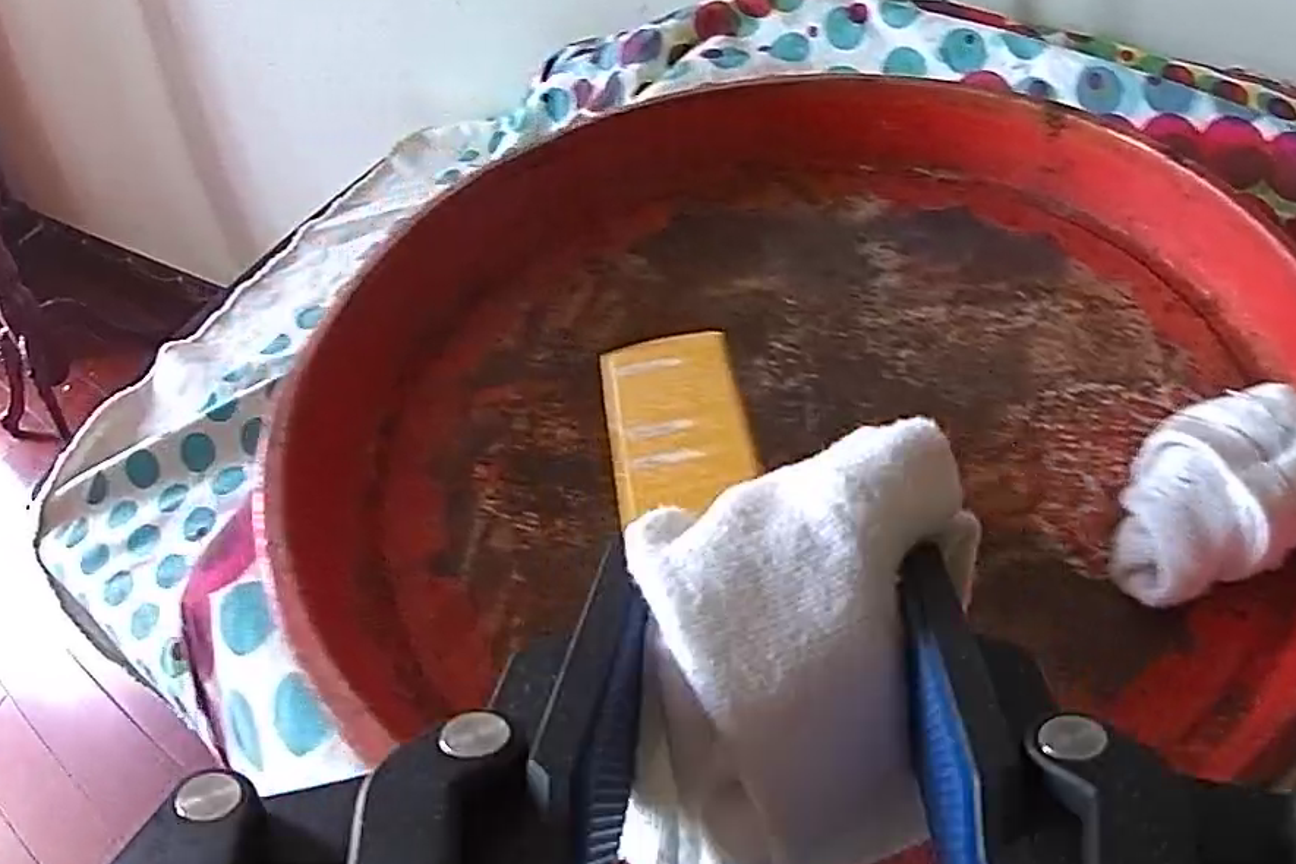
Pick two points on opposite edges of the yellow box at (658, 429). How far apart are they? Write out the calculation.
Actual span ≈ 3.2 cm
Opposite edges: (610, 439), (745, 412)
Span in pixels = √((745 − 610)² + (439 − 412)²) = 138 px
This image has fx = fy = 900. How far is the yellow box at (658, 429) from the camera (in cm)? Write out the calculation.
Depth = focal length × actual span / span in pixels = 900 × 3.2 / 138 = 20.9 cm
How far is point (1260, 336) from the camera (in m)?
0.27
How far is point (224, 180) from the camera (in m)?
1.02
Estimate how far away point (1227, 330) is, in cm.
28.8
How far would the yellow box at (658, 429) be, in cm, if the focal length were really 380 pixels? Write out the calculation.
Depth = focal length × actual span / span in pixels = 380 × 3.2 / 138 = 8.8 cm
